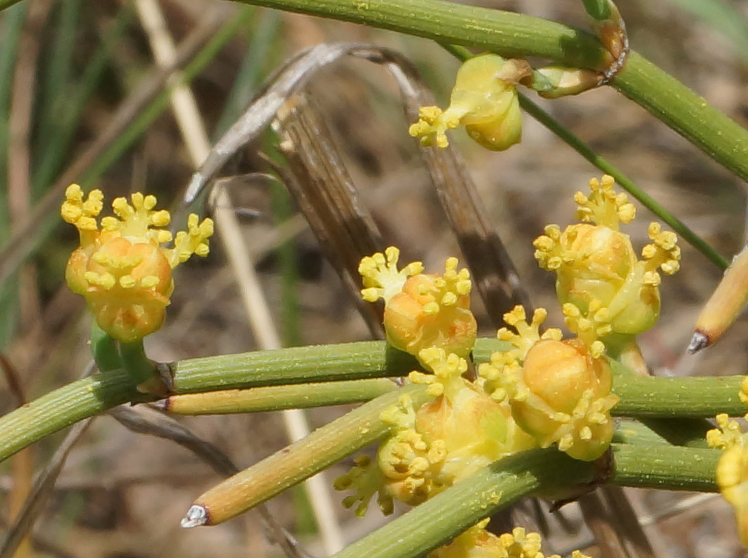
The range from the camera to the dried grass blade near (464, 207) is 9 centimeters.
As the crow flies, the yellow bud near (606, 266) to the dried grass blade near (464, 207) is 2 centimeters.
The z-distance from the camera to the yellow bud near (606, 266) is 8 centimeters.
